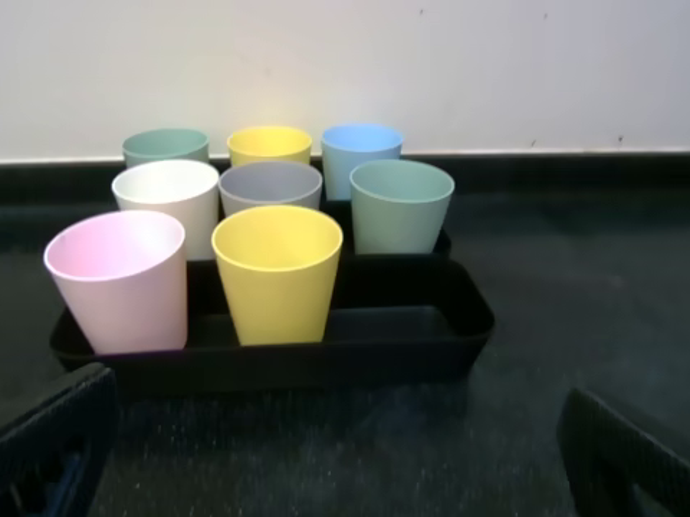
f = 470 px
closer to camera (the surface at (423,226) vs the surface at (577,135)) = the surface at (423,226)
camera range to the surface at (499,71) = 46 centimeters
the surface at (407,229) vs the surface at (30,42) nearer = the surface at (407,229)
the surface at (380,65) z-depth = 44 centimeters
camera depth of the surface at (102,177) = 47 centimeters
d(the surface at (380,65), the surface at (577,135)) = 23 centimeters
